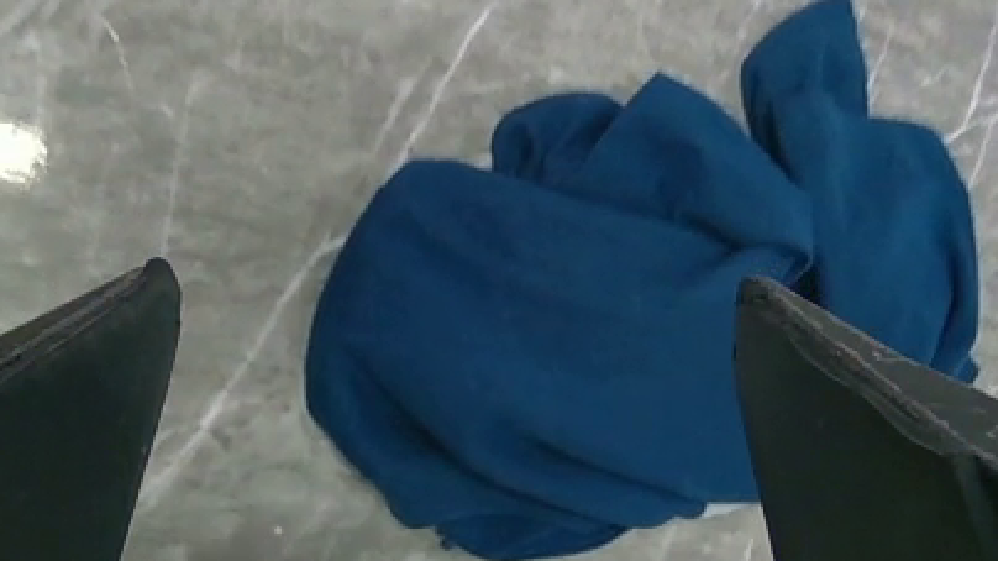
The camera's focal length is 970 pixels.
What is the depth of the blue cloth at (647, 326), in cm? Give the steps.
Actual size ~ 17.5 cm
Edge pixels: (565, 94), (709, 502)
Apparent size = sqrt((709 - 565)**2 + (502 - 94)**2) = 433 px
Depth = focal length * actual size / apparent size = 970 * 17.5 / 433 = 39.2 cm
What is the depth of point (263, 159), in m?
0.354
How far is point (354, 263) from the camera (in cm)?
35.7
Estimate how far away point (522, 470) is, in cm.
34.7
